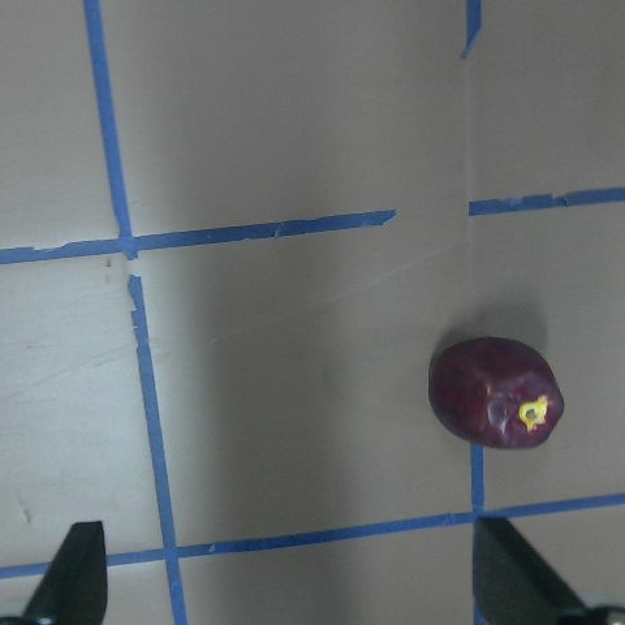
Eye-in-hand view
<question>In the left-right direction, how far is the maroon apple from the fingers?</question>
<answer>Right: 14.8 cm</answer>
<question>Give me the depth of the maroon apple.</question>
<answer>38.0 cm</answer>
